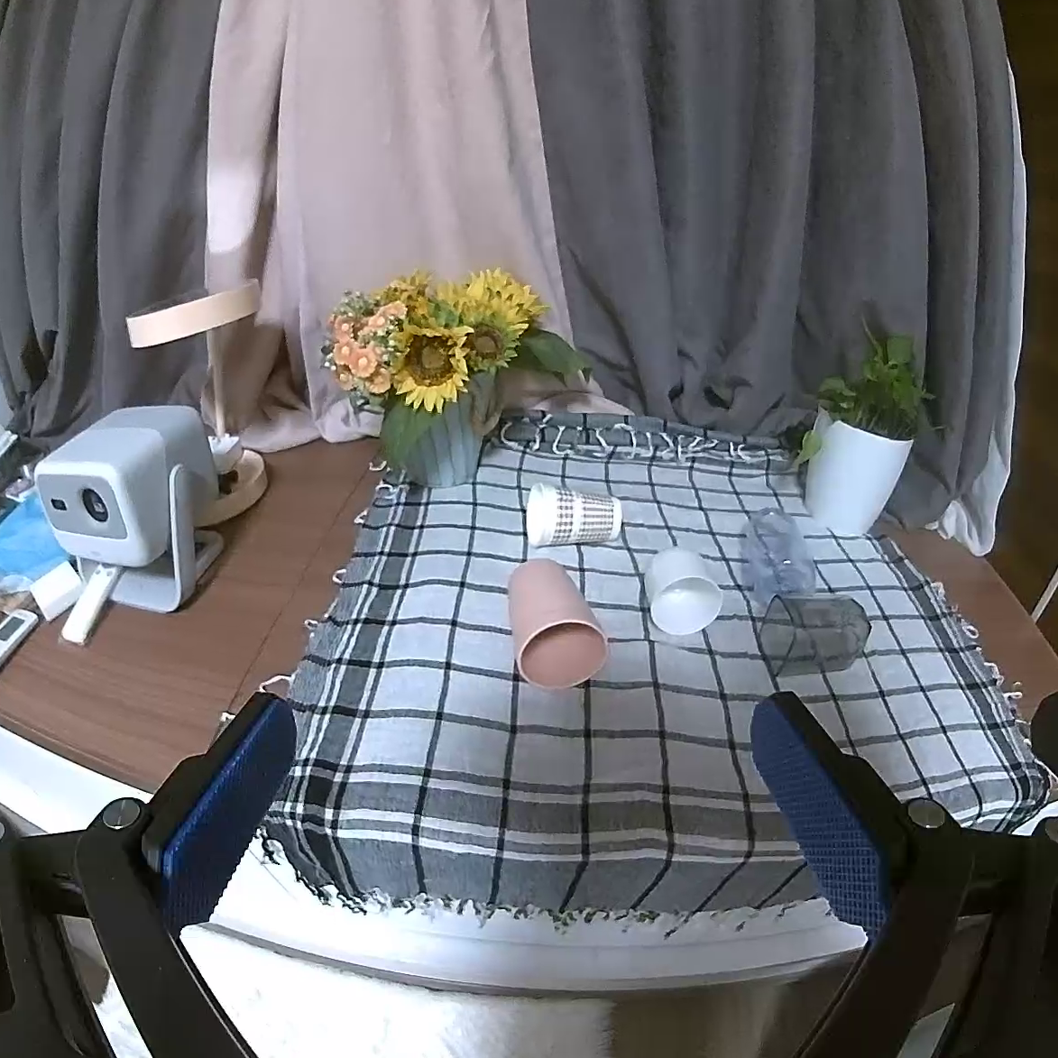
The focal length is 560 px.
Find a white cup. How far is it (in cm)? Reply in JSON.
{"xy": [680, 590], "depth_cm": 49.5}
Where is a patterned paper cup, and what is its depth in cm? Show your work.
Location: (573, 514)
Edges: (573, 491), (575, 545)
Apparent size = sqrt((575 - 573)**2 + (545 - 491)**2) = 54 px
Actual size ~ 5.9 cm
Depth = focal length * actual size / apparent size = 560 * 5.9 / 54 = 61.2 cm
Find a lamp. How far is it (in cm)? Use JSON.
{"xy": [214, 377], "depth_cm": 71.1}
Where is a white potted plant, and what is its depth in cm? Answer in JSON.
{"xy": [859, 460], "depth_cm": 60.2}
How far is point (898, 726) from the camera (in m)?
0.405
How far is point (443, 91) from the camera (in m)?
0.543
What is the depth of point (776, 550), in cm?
62.6
